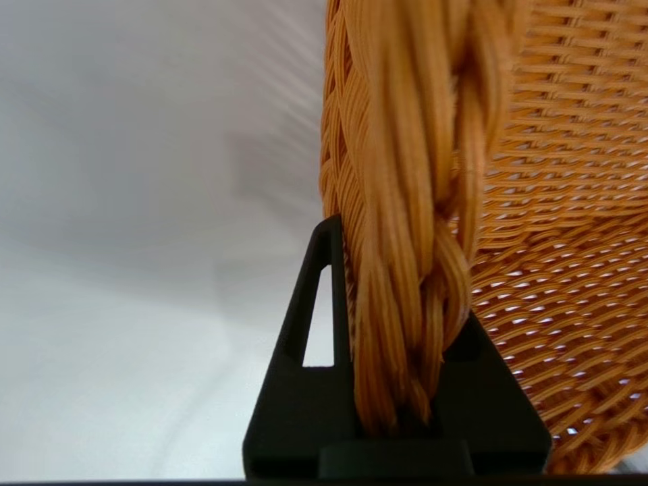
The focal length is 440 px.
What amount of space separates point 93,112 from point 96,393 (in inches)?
5.18

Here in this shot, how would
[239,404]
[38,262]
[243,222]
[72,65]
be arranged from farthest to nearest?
[239,404]
[243,222]
[38,262]
[72,65]

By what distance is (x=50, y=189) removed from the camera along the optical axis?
148 mm

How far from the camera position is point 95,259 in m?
0.168

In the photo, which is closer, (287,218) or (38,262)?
(38,262)

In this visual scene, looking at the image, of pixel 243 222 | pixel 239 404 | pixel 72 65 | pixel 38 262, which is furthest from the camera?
pixel 239 404

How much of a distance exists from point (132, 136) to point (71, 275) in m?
0.060

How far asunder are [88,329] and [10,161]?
76 mm

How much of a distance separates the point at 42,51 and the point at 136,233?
0.221 feet

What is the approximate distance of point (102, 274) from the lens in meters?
0.173

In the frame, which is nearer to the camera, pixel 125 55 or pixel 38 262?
pixel 125 55

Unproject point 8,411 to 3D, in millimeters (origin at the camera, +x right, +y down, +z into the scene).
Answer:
(-135, 72, 188)

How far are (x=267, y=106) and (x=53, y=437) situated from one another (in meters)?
0.183

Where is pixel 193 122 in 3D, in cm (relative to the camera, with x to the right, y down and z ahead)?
(-4.6, -4.3, 15.7)

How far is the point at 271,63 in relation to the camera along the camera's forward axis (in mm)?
158

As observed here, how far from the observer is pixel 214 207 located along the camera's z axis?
17.8 cm

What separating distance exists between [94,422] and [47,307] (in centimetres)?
7.5

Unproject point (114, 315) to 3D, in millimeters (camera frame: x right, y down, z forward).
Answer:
(-88, 31, 185)

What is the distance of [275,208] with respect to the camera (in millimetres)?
192

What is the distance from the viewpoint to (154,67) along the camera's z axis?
0.142 meters

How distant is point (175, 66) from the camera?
0.145 m

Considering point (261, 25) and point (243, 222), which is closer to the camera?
point (261, 25)

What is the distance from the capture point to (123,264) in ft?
0.574
